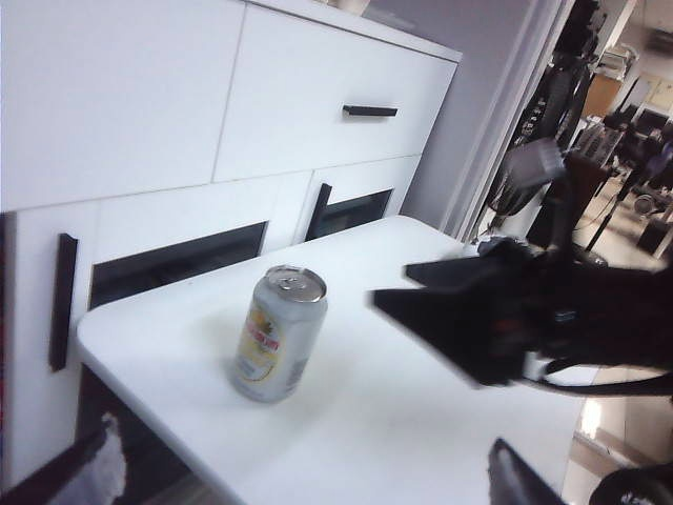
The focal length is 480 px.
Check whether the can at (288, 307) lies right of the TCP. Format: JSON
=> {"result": false}
